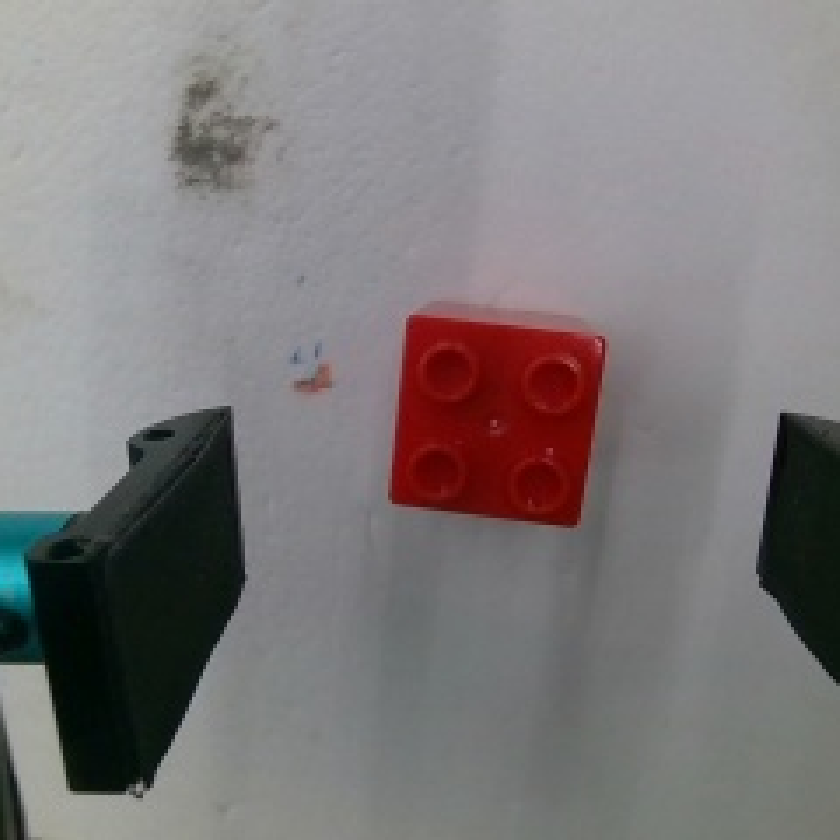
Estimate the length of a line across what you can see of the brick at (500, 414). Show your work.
Real size ≈ 3.1 cm
Endpoints: (399, 400), (593, 427)
Size in the image = √((593 − 399)² + (427 − 400)²) = 196 px
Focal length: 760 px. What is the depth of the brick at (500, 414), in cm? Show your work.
Depth = focal length × real size ÷ size in the image = 760 × 3.1 ÷ 196 = 12.0 cm
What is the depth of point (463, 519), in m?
0.161
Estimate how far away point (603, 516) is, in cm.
15.7
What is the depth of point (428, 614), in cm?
16.6
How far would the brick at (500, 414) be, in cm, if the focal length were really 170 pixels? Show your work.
Depth = focal length × real size ÷ size in the image = 170 × 3.1 ÷ 196 = 2.7 cm
